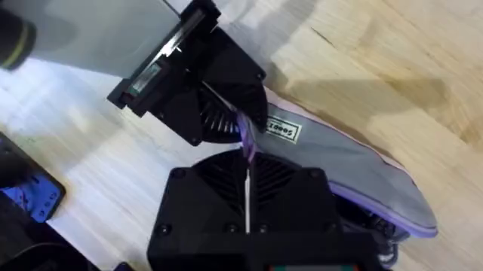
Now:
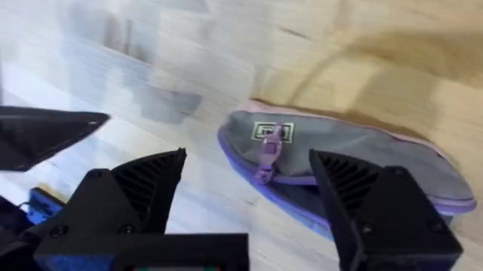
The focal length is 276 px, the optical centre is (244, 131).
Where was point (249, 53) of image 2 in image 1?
[273, 40]
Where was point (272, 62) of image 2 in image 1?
[292, 56]
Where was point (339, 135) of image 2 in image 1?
[344, 141]
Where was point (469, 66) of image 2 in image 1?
[454, 114]
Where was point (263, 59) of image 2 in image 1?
[285, 50]
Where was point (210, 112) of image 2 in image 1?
hidden
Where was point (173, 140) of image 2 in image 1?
hidden
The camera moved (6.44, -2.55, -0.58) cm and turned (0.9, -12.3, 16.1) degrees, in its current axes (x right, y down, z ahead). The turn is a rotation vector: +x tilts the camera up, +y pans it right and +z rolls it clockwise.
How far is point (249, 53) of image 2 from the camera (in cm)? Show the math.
In image 1: (273, 40)
Lens distortion: small
With the camera's turn undone = (273, 40) rotated by (-0.9, 12.3, -16.1) degrees = (307, 28)
Shift in x = 307 − 249 = 58 px
Pixels from centre = 307 − 244 = 63 px
Depth = (focal length × move right − pixels from centre × move ahead) / shift = (276 × 6.44 − 63 × (-0.58)) / 58 = (1777.44 − (-36.54)) / 58 = 1813.98 / 58 = 31.3 cm
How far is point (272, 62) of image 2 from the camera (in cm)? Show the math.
In image 1: (292, 56)
Lens distortion: small
With the camera's turn undone = (292, 56) rotated by (-0.9, 12.3, -16.1) degrees = (331, 37)
Shift in x = 331 − 272 = 59 px
Pixels from centre = 331 − 244 = 87 px
Depth = (focal length × move right − pixels from centre × move ahead) / shift = (276 × 6.44 − 87 × (-0.58)) / 59 = (1777.44 − (-50.46)) / 59 = 1827.9 / 59 = 31.0 cm
